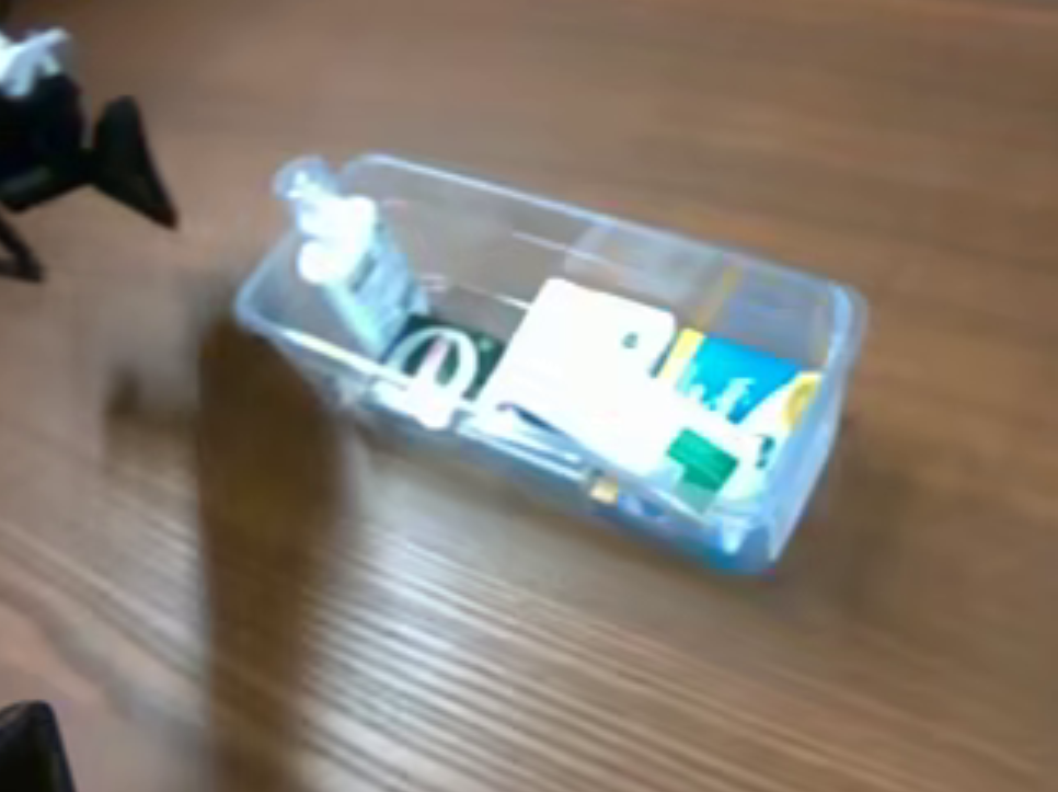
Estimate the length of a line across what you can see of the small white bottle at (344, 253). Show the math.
True span ≈ 11.7 cm
Opposite edges: (296, 162), (390, 339)
Span in the image = √((390 - 296)² + (339 - 162)²) = 200 px
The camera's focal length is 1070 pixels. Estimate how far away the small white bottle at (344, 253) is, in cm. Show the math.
Depth = focal length × true span / span in the image = 1070 × 11.7 / 200 = 62.6 cm
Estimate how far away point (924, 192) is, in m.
0.66
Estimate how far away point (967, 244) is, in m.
0.64
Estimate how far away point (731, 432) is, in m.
0.55
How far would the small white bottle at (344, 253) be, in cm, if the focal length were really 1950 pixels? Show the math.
Depth = focal length × true span / span in the image = 1950 × 11.7 / 200 = 114.1 cm
